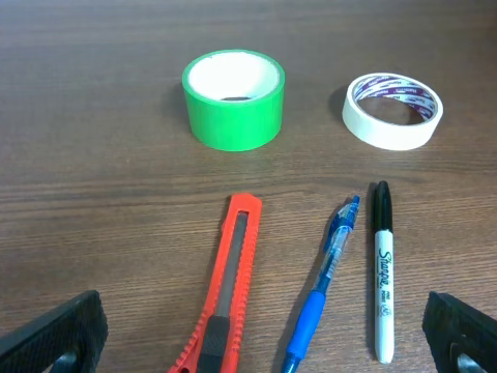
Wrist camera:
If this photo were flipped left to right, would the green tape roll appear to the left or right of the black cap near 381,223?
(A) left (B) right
(B)

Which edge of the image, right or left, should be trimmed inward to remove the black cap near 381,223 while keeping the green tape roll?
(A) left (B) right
(B)

